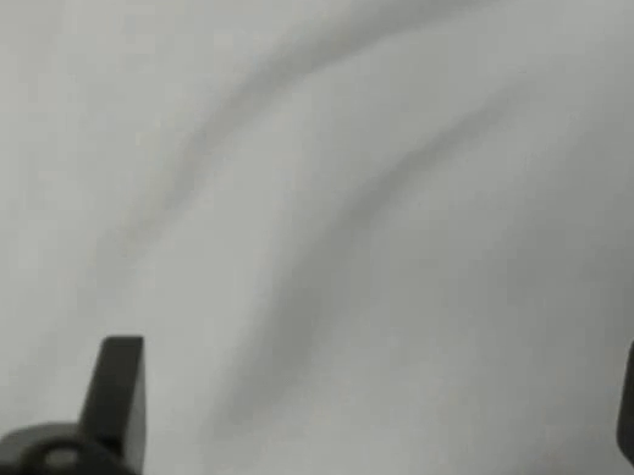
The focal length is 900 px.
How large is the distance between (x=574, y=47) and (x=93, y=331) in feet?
0.551

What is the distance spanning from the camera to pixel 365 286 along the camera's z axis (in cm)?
27.5

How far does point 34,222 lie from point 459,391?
0.143 metres

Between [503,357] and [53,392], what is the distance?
5.63 inches

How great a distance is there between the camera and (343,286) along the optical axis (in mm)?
275

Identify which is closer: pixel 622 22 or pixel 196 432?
pixel 622 22

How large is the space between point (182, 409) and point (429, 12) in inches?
5.63

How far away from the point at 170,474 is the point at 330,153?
0.380 feet

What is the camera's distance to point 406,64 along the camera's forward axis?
0.873 ft

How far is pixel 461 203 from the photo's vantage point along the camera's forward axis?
0.270 m

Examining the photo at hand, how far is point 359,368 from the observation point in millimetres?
278

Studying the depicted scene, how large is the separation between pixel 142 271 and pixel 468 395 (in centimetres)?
10.7

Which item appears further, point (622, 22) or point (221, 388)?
point (221, 388)

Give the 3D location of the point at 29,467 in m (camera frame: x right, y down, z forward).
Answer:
(-0.036, 0.029, 0.109)

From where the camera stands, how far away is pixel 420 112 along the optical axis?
0.877 feet

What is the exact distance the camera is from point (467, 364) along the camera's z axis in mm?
275

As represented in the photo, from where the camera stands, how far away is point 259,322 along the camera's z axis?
27.9 cm

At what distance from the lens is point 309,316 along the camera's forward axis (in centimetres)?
27.7

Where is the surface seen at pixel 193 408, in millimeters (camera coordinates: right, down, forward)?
(-40, 55, 284)

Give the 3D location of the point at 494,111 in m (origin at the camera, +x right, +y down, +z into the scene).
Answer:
(0.050, -0.036, 0.266)
